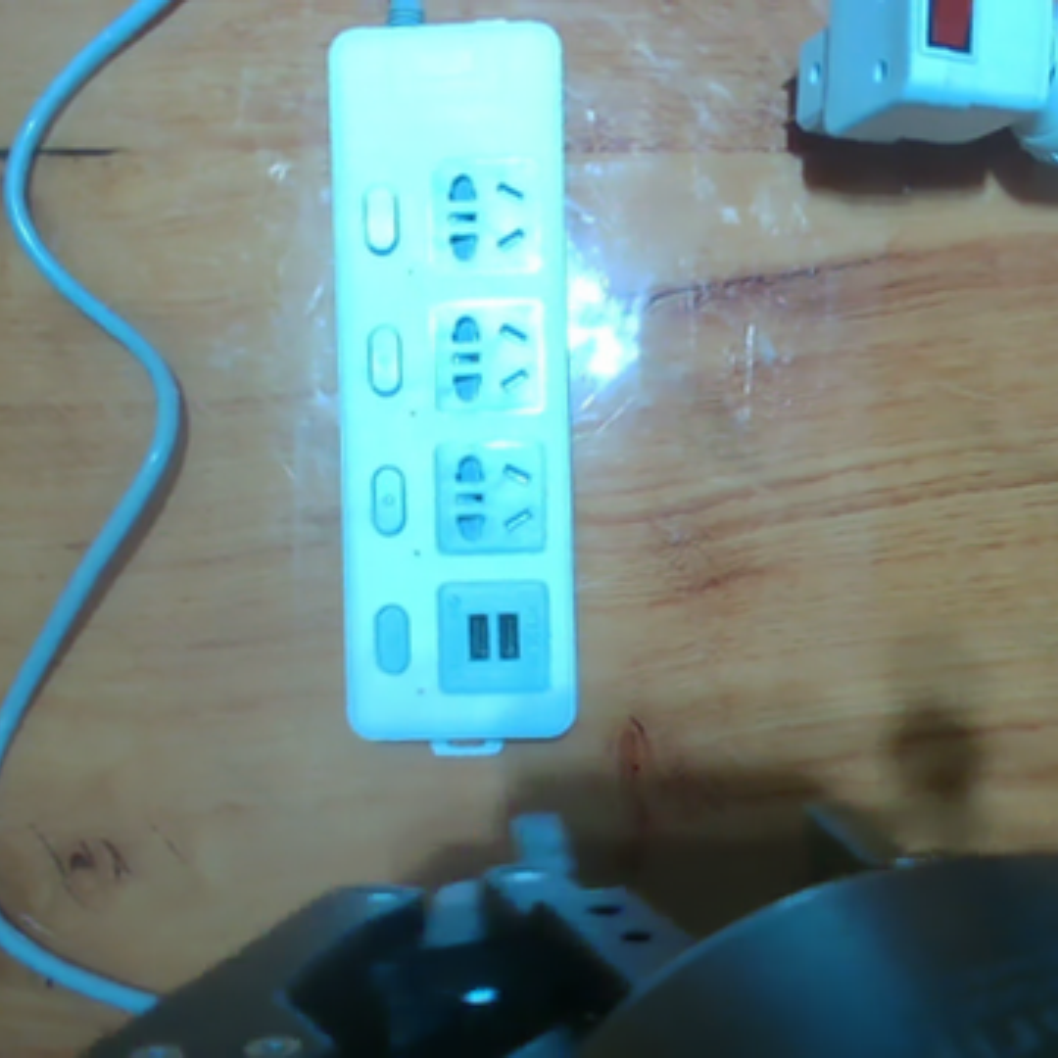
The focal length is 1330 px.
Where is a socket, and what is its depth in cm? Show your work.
Location: (492, 515)
Endpoints: (490, 445), (490, 553)
Size in the image = 553 - 445 = 108 px
Real size ≈ 3.3 cm
Depth = focal length × real size / size in the image = 1330 × 3.3 / 108 = 40.6 cm
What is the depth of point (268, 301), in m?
0.431
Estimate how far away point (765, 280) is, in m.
0.424
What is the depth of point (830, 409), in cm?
42.3
